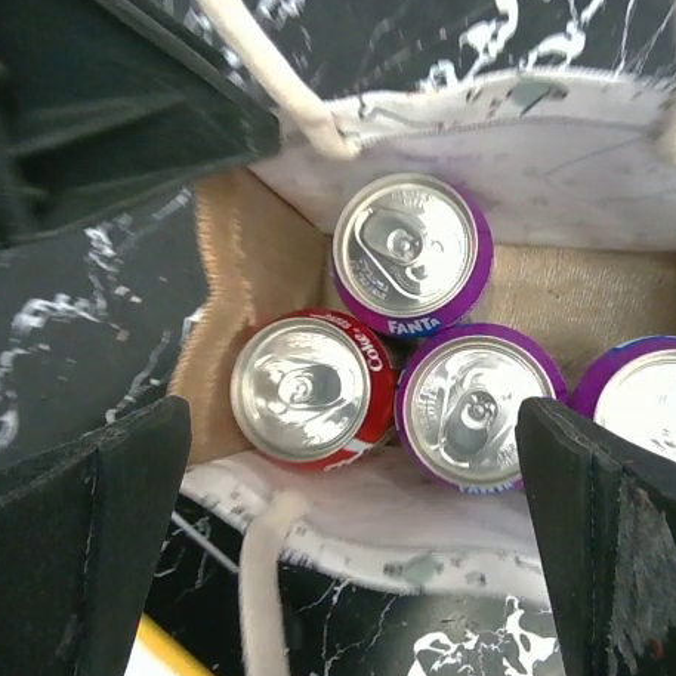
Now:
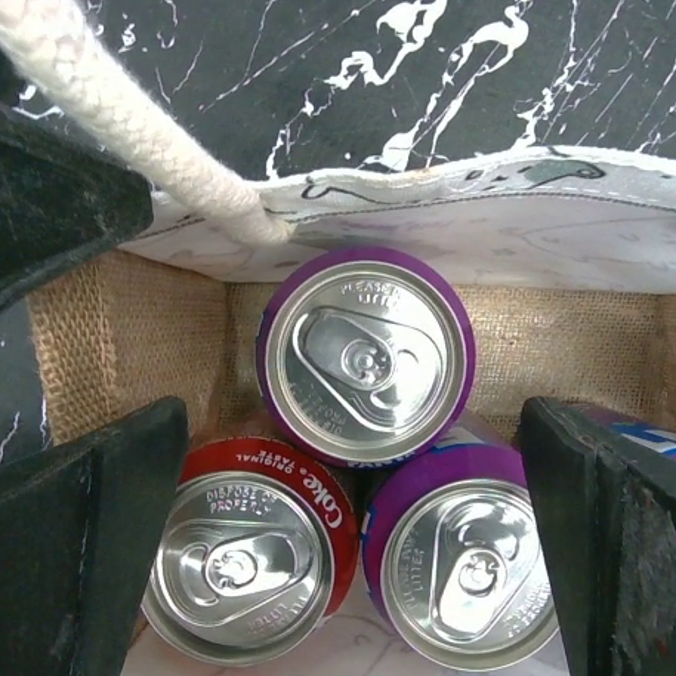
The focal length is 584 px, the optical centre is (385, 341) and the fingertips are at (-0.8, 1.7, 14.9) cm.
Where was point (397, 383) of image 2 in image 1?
[426, 264]
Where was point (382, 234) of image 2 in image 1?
[431, 169]
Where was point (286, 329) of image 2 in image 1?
[351, 222]
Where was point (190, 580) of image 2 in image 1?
[268, 394]
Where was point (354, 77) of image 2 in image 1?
[439, 81]
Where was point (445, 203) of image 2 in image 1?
[464, 130]
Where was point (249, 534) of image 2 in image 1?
[313, 366]
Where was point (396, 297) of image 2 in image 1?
[431, 203]
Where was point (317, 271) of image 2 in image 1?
[376, 182]
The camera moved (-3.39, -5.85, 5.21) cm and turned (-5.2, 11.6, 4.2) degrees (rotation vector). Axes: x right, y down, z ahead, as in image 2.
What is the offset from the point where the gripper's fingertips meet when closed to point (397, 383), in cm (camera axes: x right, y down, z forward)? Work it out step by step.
Match in image 1: (426, 264)
Lens distortion: small
Without the rotation = (426, 264) rotated by (5.2, -11.6, -4.2) degrees = (299, 210)
Shift in y = 210 − 383 = -173 px
Pixels from centre = 210 − 341 = -131 px
Depth = (focal length × move down − pixels from centre × move ahead) / shift = (584 × (-5.85) − (-131) × 5.21) / (-173) = (-3416.4 − (-682.51)) / (-173) = -2733.89 / (-173) = 15.8 cm
Right of the camera = (x − centre x) × depth / focal length = (397 − 385) × 15.8 / 584 = 0.3 cm
Down from the camera = (y − centre y) × depth / focal length = (383 − 341) × 15.8 / 584 = 1.1 cm
From the fingertips = (right, down, depth) − fingertips = (0.3, 1.1, 15.8) − (-0.8, 1.7, 14.9) = (1.1, -0.6, 0.9) cm
Between the fingers? maybe
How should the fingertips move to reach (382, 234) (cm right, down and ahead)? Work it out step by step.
Match in image 1: (431, 169)
Lens distortion: small
Without the rotation = (431, 169) rotated by (5.2, -11.6, -4.2) degrees = (297, 109)
Shift in y = 109 − 234 = -125 px
Pixels from centre = 109 − 341 = -232 px
Depth = (focal length × move down − pixels from centre × move ahead) / shift = (584 × (-5.85) − (-232) × 5.21) / (-125) = (-3416.4 − (-1208.72)) / (-125) = -2207.68 / (-125) = 17.7 cm
Right of the camera = (x − centre x) × depth / focal length = (382 − 385) × 17.7 / 584 = -0.1 cm
Down from the camera = (y − centre y) × depth / focal length = (234 − 341) × 17.7 / 584 = -3.2 cm
From the fingertips = (right, down, depth) − fingertips = (-0.1, -3.2, 17.7) − (-0.8, 1.7, 14.9) = (0.7, -4.9, 2.8) cm
Between the fingers? no
